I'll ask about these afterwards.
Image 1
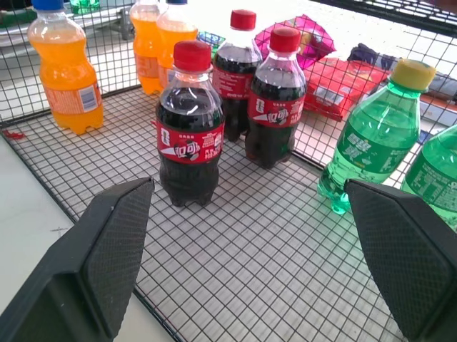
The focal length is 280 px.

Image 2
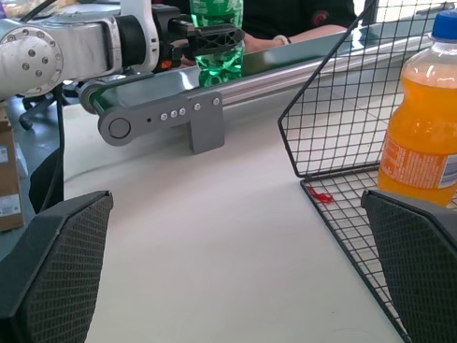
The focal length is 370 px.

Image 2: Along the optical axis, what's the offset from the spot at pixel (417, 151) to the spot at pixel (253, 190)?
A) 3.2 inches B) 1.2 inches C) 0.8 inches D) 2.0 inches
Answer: A
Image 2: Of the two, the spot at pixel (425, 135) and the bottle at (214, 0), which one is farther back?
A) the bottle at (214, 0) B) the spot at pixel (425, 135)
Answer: A
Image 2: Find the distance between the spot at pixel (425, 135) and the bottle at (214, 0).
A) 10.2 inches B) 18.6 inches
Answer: A
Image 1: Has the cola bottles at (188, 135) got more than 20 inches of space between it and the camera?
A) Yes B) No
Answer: B
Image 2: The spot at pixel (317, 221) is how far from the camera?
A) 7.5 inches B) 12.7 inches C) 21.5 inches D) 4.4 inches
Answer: B
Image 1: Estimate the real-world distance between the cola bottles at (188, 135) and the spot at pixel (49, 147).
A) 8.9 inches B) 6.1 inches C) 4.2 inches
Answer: A
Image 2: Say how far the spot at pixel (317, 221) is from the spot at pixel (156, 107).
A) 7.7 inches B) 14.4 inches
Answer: A
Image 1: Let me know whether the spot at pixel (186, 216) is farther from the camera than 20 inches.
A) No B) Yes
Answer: A
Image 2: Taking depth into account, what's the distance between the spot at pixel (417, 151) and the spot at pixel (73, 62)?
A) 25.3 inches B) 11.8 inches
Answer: B
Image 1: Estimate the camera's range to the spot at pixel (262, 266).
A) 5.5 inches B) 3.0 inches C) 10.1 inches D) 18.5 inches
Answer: C
